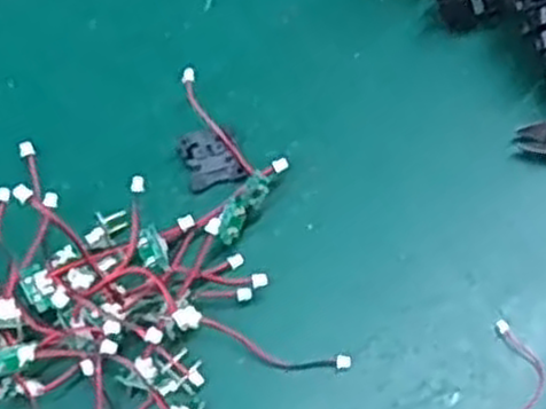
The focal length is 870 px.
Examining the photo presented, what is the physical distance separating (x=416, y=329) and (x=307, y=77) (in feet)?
0.373

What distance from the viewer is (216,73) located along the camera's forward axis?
35.2cm

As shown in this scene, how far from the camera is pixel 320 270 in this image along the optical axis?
1.017 ft

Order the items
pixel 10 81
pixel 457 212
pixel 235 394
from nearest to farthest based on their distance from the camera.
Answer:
pixel 235 394
pixel 457 212
pixel 10 81

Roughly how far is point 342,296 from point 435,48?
0.116 metres

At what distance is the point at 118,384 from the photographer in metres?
0.292

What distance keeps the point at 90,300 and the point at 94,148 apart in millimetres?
70

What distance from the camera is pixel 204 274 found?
0.308 metres

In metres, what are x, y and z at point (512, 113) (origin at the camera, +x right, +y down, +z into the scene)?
(0.095, -0.036, 0.337)

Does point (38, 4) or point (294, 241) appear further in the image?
point (38, 4)

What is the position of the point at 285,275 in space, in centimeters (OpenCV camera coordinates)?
(0.4, 2.5, 30.8)

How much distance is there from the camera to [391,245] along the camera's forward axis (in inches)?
12.45

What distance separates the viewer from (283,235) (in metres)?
0.316

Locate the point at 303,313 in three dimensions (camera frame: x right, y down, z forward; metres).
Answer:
(0.011, 0.038, 0.301)

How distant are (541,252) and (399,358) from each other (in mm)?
67

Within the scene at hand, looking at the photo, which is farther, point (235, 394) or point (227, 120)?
point (227, 120)

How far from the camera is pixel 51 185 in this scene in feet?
1.089

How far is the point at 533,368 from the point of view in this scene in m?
0.290

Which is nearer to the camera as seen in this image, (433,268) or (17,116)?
(433,268)

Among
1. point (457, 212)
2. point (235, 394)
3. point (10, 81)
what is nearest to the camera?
point (235, 394)

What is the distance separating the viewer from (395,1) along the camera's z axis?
1.197ft

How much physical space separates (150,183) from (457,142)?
116 millimetres

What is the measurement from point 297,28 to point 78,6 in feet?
0.290
